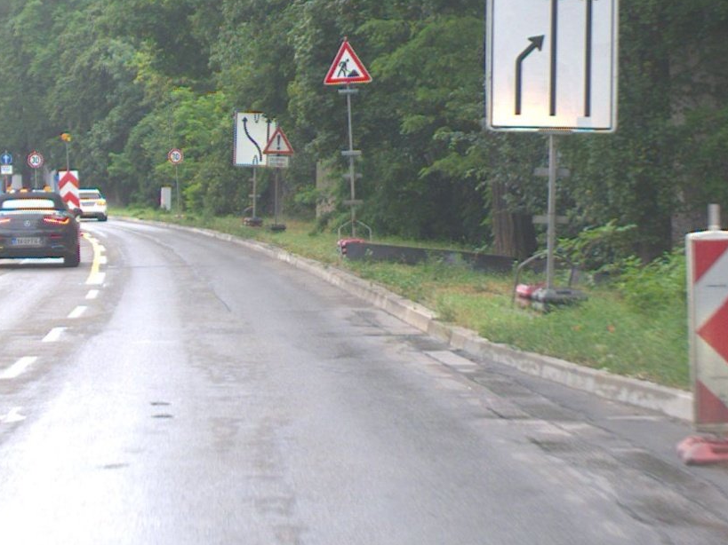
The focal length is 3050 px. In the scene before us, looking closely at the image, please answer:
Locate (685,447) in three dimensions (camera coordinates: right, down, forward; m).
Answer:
(1.86, 1.01, 17.63)

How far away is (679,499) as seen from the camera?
1480 cm

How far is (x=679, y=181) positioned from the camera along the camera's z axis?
123 ft

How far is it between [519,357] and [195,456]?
999 centimetres

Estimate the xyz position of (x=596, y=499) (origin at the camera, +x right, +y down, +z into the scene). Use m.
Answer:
(1.11, 1.08, 14.71)

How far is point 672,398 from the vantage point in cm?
2076

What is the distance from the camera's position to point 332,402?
21187mm

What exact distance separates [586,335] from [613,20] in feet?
17.4

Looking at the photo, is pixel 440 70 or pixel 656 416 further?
pixel 440 70

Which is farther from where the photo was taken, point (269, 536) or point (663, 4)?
point (663, 4)

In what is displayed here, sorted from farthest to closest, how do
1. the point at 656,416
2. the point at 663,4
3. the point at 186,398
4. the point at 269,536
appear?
1. the point at 663,4
2. the point at 186,398
3. the point at 656,416
4. the point at 269,536

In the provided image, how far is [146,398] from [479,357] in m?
5.71

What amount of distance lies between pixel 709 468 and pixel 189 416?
433 centimetres

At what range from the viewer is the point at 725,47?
4494 centimetres

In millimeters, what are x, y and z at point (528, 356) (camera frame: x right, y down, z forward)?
(1401, 710, 26089)

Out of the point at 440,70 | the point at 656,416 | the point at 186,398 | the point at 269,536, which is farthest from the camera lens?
the point at 440,70

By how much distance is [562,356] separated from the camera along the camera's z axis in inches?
972

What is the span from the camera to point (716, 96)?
45.1 metres

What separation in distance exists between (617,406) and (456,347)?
6.81m

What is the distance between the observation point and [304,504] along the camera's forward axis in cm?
1453

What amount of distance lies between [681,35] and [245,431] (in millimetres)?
20031

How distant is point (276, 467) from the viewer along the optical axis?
1631cm
